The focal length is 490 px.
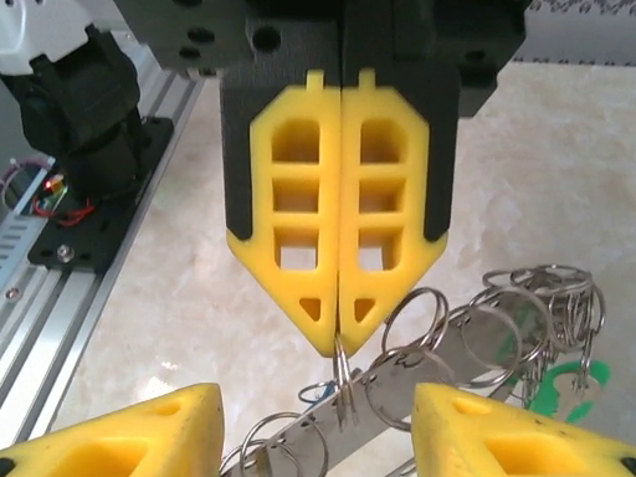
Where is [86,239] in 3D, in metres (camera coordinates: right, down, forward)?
(-0.199, 0.000, 0.417)

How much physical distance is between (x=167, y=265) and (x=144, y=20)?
1.041 ft

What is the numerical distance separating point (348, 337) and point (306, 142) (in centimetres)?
4.6

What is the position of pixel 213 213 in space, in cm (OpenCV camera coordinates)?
(-9.6, -2.3, 44.4)

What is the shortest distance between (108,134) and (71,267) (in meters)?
0.115

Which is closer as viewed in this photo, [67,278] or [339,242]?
[339,242]

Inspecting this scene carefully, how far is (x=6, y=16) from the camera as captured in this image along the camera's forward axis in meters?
0.311

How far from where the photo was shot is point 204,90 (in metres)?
0.566

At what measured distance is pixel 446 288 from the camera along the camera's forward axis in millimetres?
389

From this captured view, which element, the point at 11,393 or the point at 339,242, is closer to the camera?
the point at 339,242

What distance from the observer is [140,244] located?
0.423 metres

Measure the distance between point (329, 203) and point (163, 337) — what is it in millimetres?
297

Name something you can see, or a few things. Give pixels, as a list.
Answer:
- split ring (343, 374)
- keys (564, 395)

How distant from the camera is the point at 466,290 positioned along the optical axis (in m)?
0.389

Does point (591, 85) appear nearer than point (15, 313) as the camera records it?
No

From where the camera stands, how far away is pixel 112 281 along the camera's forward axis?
401 mm

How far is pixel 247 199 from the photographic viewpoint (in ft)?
0.352

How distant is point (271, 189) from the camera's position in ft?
0.351
